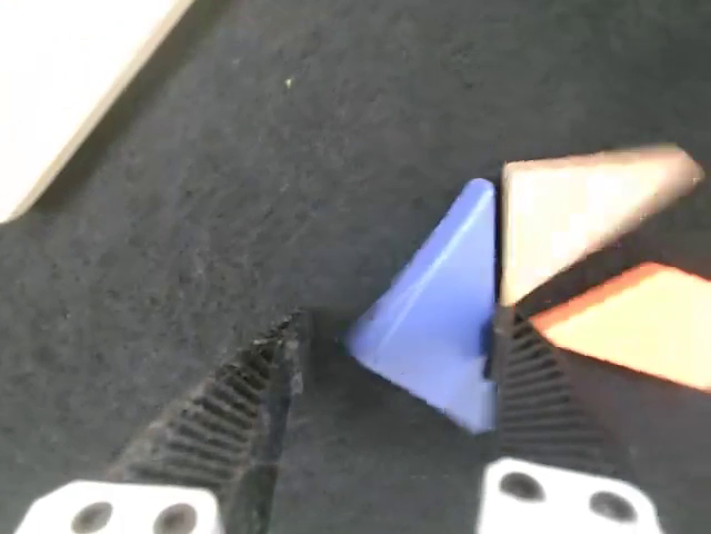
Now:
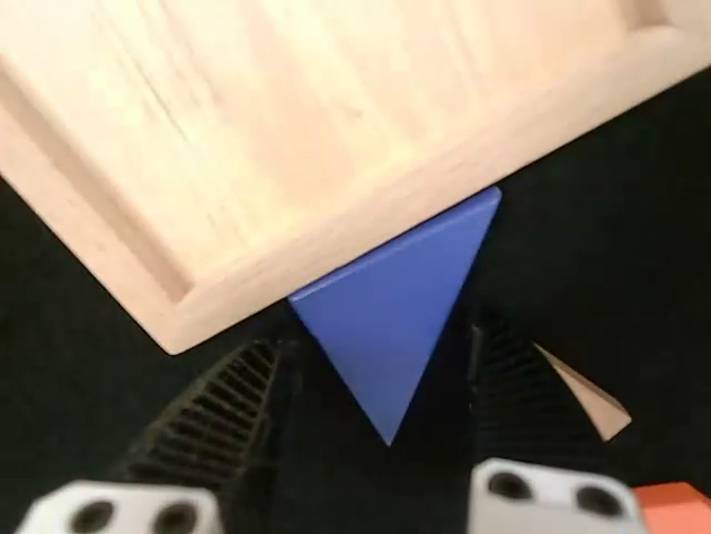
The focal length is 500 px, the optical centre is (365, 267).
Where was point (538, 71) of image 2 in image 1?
out of view
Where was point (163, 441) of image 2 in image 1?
on the gripper
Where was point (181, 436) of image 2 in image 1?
on the gripper
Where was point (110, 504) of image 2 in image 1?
on the gripper
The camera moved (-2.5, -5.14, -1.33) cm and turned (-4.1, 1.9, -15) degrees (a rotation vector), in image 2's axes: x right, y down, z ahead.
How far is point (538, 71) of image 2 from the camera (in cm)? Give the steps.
Match in image 1: out of view, so can't triangulate
Estimated depth ≈ 8.9 cm
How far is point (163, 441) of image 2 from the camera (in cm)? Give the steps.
Match in image 1: it moves with the camera, so can't triangulate
Estimated depth ≈ 8.7 cm
